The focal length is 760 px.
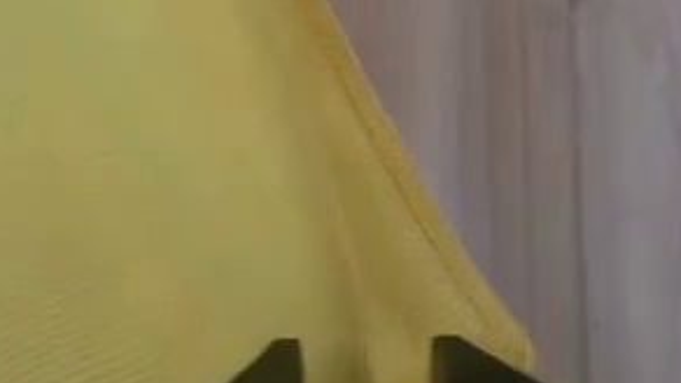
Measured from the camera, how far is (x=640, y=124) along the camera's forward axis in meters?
0.18

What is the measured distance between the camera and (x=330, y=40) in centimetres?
16.7

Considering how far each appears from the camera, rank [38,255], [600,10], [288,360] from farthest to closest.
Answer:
[600,10]
[38,255]
[288,360]

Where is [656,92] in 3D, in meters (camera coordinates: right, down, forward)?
(0.073, -0.023, 0.183)

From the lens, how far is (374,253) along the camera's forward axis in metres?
0.16

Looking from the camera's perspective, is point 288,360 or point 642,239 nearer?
point 288,360

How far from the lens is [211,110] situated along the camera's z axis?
0.16 metres

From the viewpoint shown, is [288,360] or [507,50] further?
[507,50]

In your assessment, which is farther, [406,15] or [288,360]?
[406,15]

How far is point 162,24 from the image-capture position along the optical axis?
6.21 inches

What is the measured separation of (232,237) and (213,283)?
1.0 centimetres

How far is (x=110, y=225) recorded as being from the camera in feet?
0.49

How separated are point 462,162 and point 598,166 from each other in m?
0.03

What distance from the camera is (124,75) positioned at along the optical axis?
0.506 feet

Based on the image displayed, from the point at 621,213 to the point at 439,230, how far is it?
0.145 ft

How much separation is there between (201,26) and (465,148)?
0.206 feet

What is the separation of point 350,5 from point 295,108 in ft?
0.09

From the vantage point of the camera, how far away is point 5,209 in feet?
0.48

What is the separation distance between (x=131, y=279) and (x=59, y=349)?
0.063 feet

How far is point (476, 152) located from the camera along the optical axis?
0.17 m

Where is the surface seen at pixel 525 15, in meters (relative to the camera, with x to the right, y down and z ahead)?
(0.042, -0.040, 0.179)

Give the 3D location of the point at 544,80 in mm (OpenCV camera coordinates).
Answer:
(46, -25, 178)

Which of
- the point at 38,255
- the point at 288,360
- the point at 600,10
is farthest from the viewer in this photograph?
the point at 600,10
